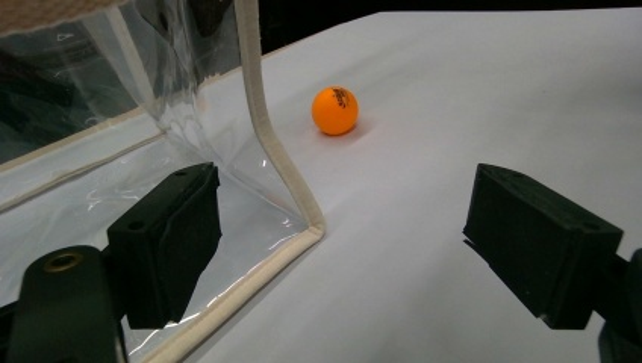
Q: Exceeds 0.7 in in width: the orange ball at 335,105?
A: yep
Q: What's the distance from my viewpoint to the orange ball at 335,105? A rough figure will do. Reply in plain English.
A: From where the picture was taken, the orange ball at 335,105 is about 26 cm away.
